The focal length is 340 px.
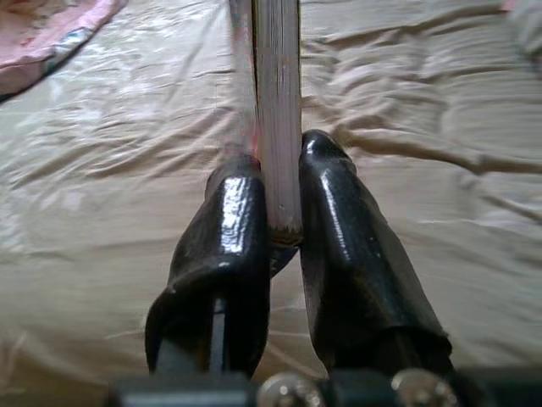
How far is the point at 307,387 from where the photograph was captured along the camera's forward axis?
0.176 ft

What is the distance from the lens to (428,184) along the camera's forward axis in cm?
35.6

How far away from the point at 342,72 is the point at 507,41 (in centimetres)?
25.0

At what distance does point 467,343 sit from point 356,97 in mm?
357

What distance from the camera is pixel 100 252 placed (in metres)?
0.388

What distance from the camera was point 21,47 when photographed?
35.11 inches

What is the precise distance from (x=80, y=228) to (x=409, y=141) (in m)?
0.419

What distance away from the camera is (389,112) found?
1.480 ft

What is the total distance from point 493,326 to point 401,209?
129mm

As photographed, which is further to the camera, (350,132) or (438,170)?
(350,132)

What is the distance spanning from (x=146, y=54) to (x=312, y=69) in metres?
0.414

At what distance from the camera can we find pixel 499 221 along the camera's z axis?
1.001 ft

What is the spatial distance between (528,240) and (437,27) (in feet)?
1.487

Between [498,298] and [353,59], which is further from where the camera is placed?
[353,59]

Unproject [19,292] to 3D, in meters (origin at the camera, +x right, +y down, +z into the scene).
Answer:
(-0.275, 0.101, 0.373)

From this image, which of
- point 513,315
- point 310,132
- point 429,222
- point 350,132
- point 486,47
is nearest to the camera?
point 310,132

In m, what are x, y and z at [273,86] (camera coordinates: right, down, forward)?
(0.001, -0.026, 0.078)

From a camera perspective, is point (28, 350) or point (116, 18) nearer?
point (28, 350)

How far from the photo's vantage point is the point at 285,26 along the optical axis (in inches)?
2.96

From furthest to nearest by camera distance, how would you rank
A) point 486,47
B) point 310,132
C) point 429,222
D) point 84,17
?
1. point 84,17
2. point 486,47
3. point 429,222
4. point 310,132

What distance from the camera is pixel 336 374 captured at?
57 mm

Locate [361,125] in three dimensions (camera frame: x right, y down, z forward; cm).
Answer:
(12.2, -10.0, 44.0)

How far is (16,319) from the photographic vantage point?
0.353m
